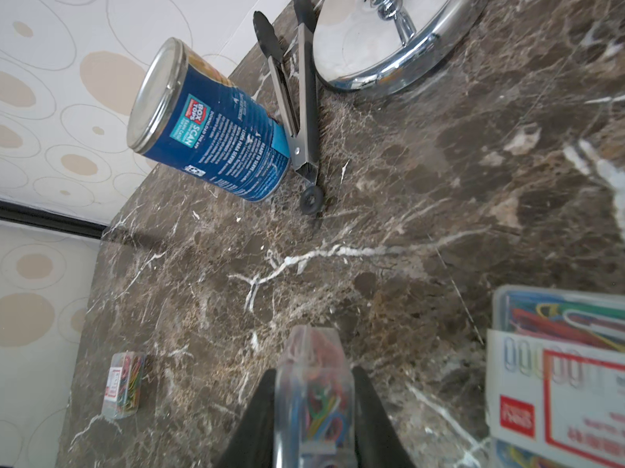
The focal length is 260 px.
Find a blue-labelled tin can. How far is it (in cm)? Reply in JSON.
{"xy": [210, 121], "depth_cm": 19.1}
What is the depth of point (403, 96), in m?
0.19
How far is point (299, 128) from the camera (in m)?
0.25
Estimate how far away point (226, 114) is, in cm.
19.9
